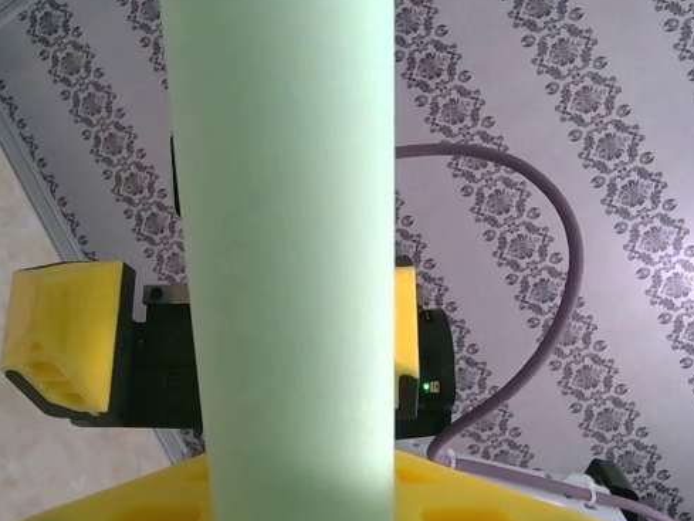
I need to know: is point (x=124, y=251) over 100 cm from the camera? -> No
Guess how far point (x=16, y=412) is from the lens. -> 46.4 cm
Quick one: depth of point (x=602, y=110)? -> 64.7 cm
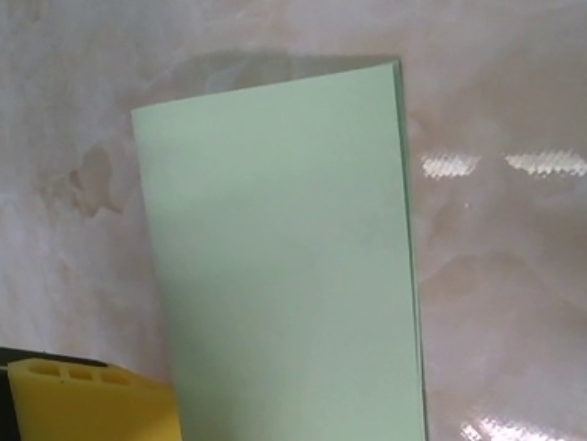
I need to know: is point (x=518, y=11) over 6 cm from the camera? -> Yes
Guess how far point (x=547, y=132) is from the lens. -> 11.0 cm
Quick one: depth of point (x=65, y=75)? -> 25.7 cm
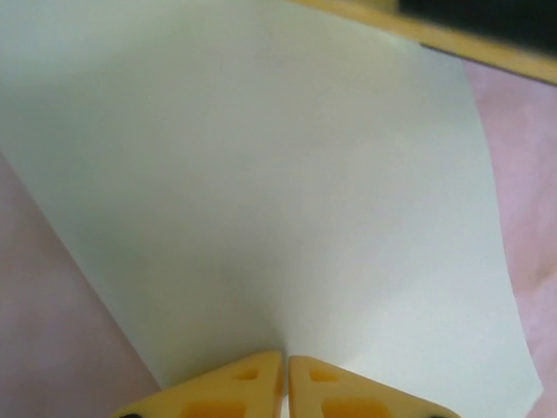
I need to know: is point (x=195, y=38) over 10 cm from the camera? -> No
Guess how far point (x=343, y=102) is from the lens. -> 8.5 cm
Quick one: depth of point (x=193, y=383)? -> 7.5 cm
